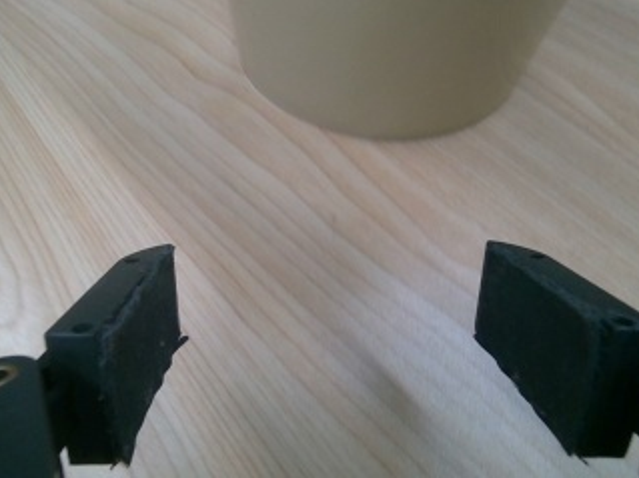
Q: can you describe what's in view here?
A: a light wood-grain surface fills most of the view, with the lower part of a rounded beige object at the top. two dark gripper fingers come in from the left and right near the bottom, with nothing between them but the bare surface.
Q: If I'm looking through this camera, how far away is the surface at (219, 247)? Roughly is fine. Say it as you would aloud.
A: Fifteen centimetres
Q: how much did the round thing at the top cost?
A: can't tell from a photo
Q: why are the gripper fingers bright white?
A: they aren't, they're black
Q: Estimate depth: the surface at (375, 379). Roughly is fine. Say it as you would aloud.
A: Thirteen centimetres
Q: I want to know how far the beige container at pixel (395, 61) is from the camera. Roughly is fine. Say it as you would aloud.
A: Fourteen centimetres
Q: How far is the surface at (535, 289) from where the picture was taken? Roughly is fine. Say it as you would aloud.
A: Eight centimetres
